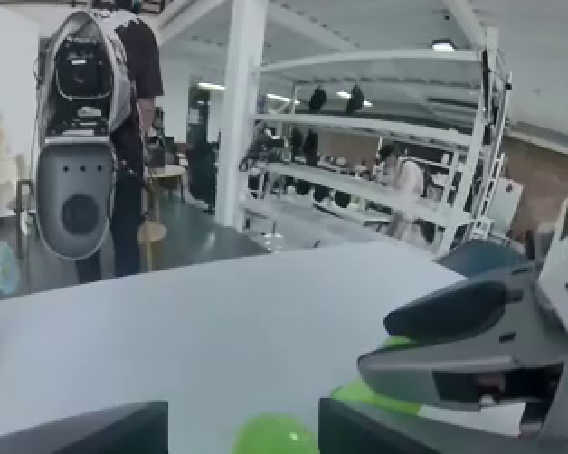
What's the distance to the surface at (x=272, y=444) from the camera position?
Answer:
0.114 m
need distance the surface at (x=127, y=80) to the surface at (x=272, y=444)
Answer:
1.153 m
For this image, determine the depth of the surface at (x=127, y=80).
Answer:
0.872 m
